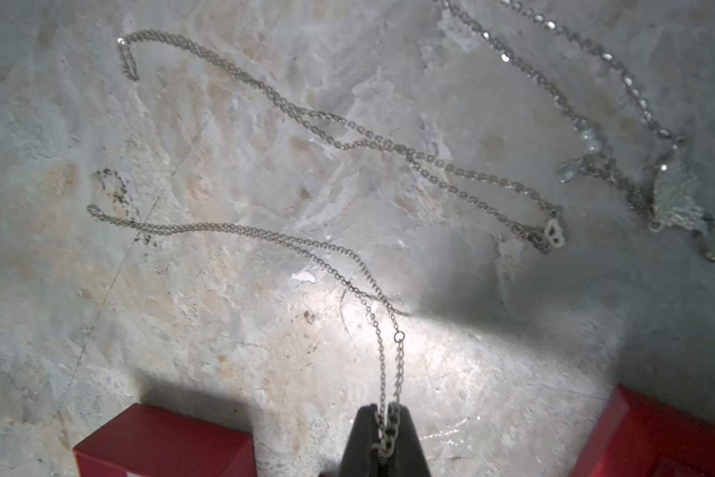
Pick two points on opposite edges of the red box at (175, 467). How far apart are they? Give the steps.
Actual span ≈ 8.1 cm
Endpoints: (78, 467), (255, 467)
Span in the image = 255 - 78 = 177 px
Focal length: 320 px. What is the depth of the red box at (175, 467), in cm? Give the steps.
Distance = focal length × actual span / span in the image = 320 × 8.1 / 177 = 14.6 cm
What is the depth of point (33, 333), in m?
0.20
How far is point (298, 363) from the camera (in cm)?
14.4
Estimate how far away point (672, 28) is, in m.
0.08
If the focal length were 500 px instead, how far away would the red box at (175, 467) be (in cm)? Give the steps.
Distance = focal length × actual span / span in the image = 500 × 8.1 / 177 = 22.9 cm
